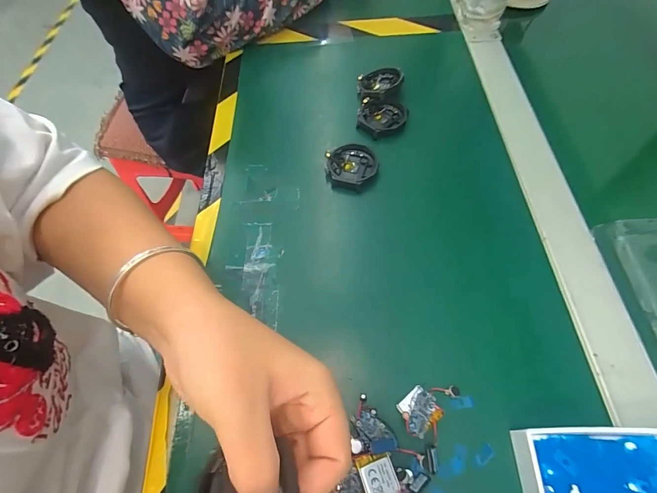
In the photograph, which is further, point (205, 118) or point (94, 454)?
point (205, 118)

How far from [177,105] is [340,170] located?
41.8cm

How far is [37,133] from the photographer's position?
23.9 centimetres

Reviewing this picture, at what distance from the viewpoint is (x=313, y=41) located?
1.464 feet

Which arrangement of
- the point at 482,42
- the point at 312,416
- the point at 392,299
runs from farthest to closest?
the point at 392,299
the point at 482,42
the point at 312,416

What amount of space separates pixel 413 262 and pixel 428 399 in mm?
388

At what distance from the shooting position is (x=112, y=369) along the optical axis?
0.301 metres

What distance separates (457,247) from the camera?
1.840ft

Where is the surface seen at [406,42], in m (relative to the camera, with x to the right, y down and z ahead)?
(0.102, -0.268, 0.450)

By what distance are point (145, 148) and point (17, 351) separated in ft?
2.371

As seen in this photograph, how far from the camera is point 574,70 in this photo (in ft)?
1.939

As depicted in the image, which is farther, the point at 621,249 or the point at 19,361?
the point at 621,249

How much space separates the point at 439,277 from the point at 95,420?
0.493 meters

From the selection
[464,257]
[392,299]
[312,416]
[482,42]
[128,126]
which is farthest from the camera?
[128,126]

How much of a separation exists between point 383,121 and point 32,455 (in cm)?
37.5

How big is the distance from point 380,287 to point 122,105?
0.686 m

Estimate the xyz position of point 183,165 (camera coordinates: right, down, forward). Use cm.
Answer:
(-28.9, -16.2, 68.6)

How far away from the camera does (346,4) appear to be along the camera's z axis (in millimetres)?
550

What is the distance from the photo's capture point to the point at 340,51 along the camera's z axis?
46.0cm

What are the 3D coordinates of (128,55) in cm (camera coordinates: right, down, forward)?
(-32.7, -31.1, 56.1)

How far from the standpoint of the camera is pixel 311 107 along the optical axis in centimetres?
53.6

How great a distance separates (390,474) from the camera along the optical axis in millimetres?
205

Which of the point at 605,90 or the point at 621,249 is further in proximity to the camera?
the point at 605,90
